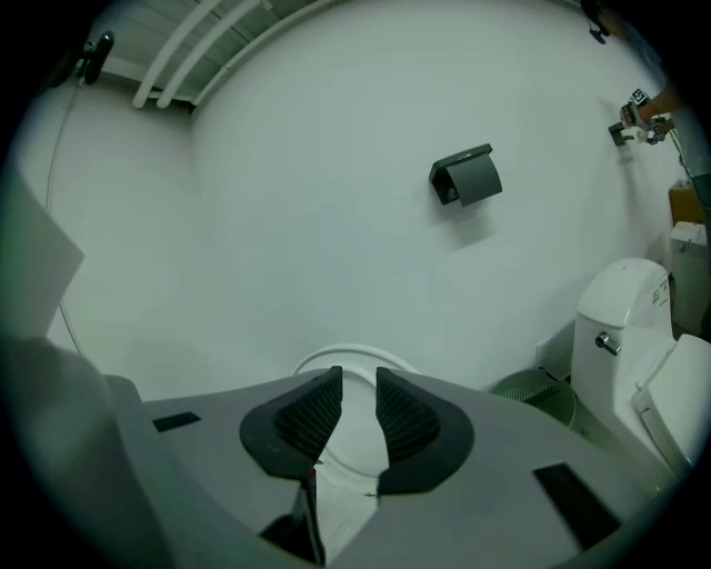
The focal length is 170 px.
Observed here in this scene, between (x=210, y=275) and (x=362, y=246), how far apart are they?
833mm

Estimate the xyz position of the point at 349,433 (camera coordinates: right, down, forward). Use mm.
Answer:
(-19, 331, 301)

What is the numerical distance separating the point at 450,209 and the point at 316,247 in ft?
1.547

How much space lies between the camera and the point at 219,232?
0.720 metres

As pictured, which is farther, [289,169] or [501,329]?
[289,169]

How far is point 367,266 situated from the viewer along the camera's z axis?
1.849ft

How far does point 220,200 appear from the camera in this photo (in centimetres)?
67.7

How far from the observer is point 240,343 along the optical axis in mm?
759

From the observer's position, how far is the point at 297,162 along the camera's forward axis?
1.772ft

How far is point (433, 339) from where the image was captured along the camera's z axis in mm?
558

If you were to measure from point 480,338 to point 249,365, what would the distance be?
106.8cm

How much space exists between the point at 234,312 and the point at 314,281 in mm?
547

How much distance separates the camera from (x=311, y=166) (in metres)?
0.530

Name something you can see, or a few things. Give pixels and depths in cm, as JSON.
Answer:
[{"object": "raised seat", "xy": [356, 358], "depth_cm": 28.6}]

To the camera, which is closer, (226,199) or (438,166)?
(438,166)

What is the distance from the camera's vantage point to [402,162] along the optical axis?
1.502 ft

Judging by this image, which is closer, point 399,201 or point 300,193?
point 399,201

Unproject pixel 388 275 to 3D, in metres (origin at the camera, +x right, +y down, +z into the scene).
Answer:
(0.101, -0.034, 0.552)
